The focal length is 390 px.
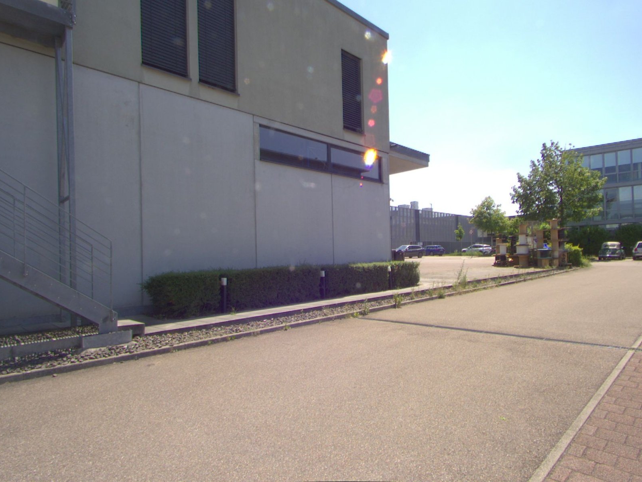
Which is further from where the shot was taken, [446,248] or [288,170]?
[446,248]

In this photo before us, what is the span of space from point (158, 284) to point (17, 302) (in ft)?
7.39

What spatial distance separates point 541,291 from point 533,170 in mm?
27811

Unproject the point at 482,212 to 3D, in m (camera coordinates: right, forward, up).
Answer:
(18.95, 45.04, 3.17)

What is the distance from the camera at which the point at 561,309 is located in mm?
8820

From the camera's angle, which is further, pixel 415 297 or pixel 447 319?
pixel 415 297

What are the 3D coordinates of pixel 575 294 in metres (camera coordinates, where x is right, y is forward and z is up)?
(7.77, 11.52, -1.55)

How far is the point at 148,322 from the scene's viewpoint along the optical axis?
296 inches

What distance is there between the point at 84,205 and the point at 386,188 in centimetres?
972

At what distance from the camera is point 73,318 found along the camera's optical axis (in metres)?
7.69

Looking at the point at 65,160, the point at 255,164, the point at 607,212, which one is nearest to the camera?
the point at 65,160

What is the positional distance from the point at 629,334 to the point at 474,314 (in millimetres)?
2950

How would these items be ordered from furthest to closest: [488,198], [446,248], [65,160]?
[446,248]
[488,198]
[65,160]

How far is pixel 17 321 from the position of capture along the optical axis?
721 centimetres

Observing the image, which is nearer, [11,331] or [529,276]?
[11,331]

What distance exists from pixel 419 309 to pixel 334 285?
7.92 ft

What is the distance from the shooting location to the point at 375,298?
10.4 meters

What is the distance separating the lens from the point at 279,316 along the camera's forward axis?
8248 mm

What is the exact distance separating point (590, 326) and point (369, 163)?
9.65 m

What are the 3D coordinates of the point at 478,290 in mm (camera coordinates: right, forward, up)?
(5515, 13432, -1647)

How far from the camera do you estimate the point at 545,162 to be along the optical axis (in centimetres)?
3578

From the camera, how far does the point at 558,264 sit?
22984mm

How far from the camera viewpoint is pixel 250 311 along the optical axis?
867cm
